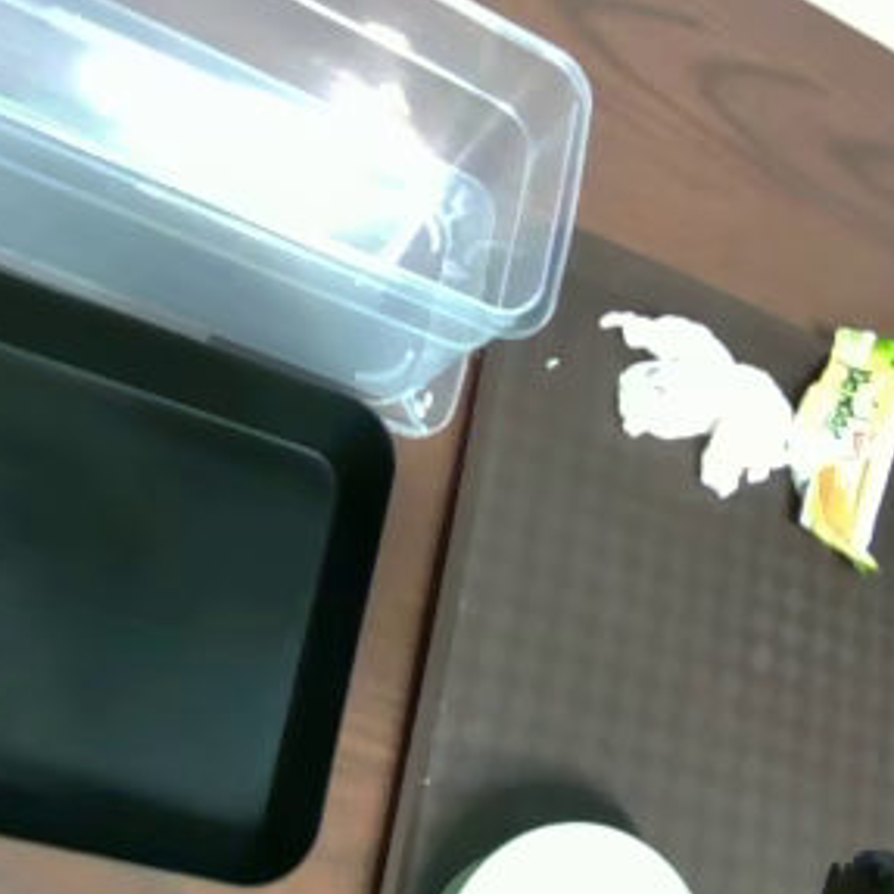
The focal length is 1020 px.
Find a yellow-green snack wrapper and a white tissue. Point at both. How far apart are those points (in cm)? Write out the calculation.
Yellow-green snack wrapper: at (861, 397), depth ≈ 52.0 cm
White tissue: at (696, 394), depth ≈ 49.6 cm
Difference in the image plane ≈ 9.3 cm
Depth difference = 52.0 - 49.6 = 2.4 cm
Total distance = √(difference in the image plane² + depth difference²) = √(9.3² + 2.4²) = 9.6 cm
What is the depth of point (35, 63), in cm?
42.1
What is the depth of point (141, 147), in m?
0.430
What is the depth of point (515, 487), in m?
0.456
